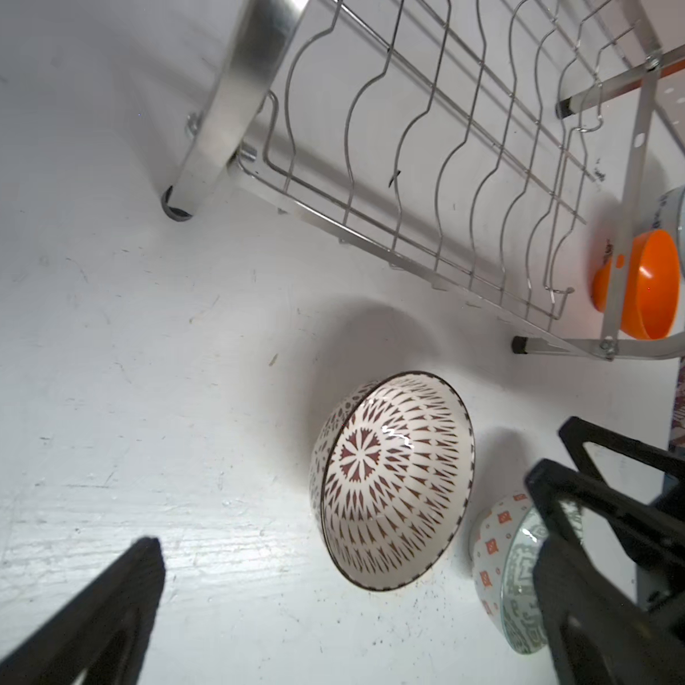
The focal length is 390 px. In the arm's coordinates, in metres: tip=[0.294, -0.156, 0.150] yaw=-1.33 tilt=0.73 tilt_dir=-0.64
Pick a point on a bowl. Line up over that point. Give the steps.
Bowl: at (394, 480)
Going straight down, the gripper lands at: (196, 428)
Offset right in the picture ~ 0.125 m
Offset up in the picture ~ -0.048 m
Picture right, in the arm's axes = (cos(yaw), sin(yaw)) = (cos(-1.33), sin(-1.33)) = (0.238, -0.971)
Picture up, in the arm's axes = (-sin(yaw), cos(yaw)) = (0.971, 0.238)
Move = offset right * picture right + offset up * picture up = 0.125 * (0.238, -0.971) + (-0.048) * (0.971, 0.238) = (-0.017, -0.133) m
Target = tip + move = (0.294, -0.156) + (-0.017, -0.133) = (0.277, -0.289) m
Length of the move = sqrt((-0.017)**2 + (-0.133)**2) = 0.134 m
Lined up before the move (within 0.02 m)? 0.134 >= 0.02, so no
